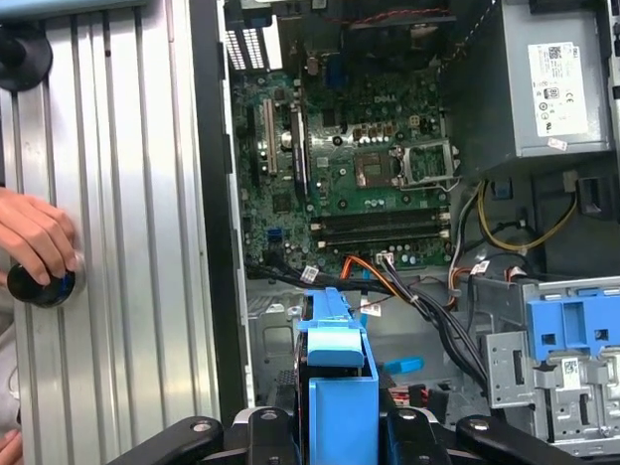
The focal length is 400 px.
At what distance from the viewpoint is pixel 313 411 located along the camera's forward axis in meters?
0.115

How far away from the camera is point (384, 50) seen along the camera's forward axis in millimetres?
373

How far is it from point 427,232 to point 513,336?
166mm

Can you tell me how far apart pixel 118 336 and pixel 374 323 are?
310mm

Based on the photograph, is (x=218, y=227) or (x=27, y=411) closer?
(x=218, y=227)

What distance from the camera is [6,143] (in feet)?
1.579

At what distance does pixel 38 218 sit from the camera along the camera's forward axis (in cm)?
43.1

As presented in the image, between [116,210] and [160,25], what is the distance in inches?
9.35

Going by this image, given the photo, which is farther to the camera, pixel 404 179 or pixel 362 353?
pixel 404 179

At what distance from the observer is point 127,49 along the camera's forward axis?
48.8 cm

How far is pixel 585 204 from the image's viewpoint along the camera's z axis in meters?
0.330

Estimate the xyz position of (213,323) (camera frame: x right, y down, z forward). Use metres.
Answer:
(-0.075, 0.070, 0.303)

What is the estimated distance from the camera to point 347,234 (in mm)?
455

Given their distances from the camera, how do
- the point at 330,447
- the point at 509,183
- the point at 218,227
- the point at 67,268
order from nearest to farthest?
the point at 330,447, the point at 218,227, the point at 67,268, the point at 509,183

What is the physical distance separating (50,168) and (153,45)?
20.0 centimetres

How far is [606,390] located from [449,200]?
0.783 ft

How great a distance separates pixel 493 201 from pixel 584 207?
0.491 feet

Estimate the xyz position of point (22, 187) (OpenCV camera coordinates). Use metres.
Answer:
(-0.358, -0.056, 0.482)

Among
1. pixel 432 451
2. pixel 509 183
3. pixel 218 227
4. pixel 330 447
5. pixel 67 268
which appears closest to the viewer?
pixel 432 451

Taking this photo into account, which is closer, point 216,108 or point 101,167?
point 216,108

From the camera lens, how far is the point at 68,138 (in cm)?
48.3

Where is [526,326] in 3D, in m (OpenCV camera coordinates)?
(0.176, 0.076, 0.319)

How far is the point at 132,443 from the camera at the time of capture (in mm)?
467
